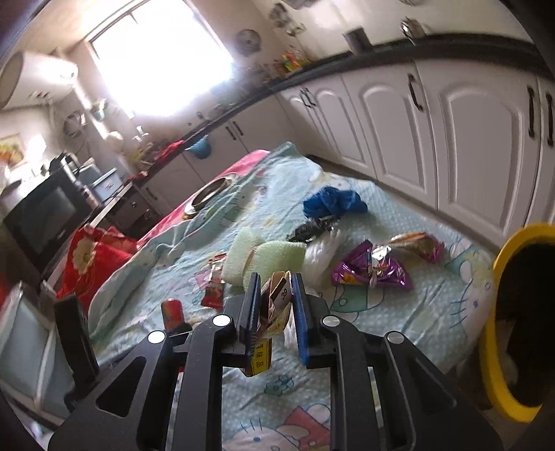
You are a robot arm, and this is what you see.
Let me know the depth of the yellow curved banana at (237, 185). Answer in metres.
No yellow curved banana in this image.
Let me know the depth of the purple foil wrapper at (371, 272). Answer in metres.
0.186 meters.
Quick one: depth of the point at (159, 188) in metres?
1.444 meters.
Which is nearest the camera out of the point at (118, 341) and the point at (340, 134)?
The point at (118, 341).
Point to a blue cloth, then give the depth in metres.
(332, 203), 0.282 meters
Quick one: depth of the dark crumpled wrapper at (312, 227) in metres?
0.236 meters.
